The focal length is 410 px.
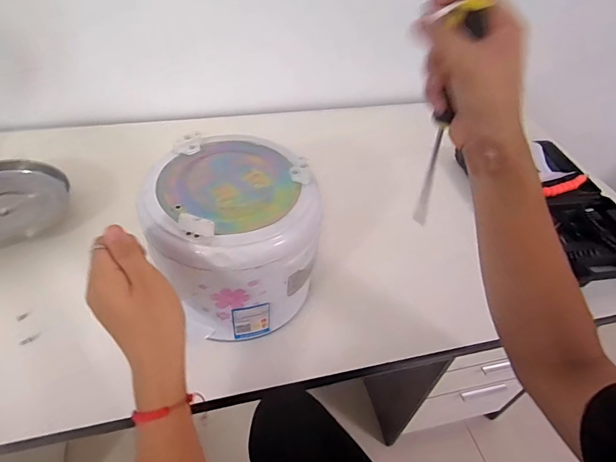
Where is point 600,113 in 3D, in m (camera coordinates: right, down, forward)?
(1.046, -0.421, 1.517)

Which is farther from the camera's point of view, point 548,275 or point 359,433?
point 359,433

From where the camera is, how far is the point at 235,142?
0.517m

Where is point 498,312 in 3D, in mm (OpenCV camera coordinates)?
(194, 83, 427)

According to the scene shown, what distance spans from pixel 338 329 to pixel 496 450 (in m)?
0.799

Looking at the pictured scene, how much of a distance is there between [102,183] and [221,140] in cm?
27.4

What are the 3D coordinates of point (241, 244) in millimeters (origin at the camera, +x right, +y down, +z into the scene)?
(-67, 13, 411)

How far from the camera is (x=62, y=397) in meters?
0.446

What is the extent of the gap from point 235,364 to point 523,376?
0.348m

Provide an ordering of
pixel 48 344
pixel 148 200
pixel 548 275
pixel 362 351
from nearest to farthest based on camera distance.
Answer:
pixel 548 275 → pixel 148 200 → pixel 48 344 → pixel 362 351

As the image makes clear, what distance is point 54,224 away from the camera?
0.601 metres

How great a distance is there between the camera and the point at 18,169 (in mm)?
631

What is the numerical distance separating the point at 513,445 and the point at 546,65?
134.9 cm

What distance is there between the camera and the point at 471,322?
588 mm

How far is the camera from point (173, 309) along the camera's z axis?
0.354m

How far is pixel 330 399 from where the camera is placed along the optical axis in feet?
3.838

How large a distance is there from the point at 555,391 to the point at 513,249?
0.454 feet

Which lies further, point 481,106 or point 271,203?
point 271,203

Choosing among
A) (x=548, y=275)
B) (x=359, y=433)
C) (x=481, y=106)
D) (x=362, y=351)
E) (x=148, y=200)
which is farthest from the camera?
(x=359, y=433)

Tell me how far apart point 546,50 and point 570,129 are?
1.061ft

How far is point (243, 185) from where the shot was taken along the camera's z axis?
17.97 inches

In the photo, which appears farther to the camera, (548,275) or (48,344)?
(48,344)

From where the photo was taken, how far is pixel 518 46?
351 millimetres
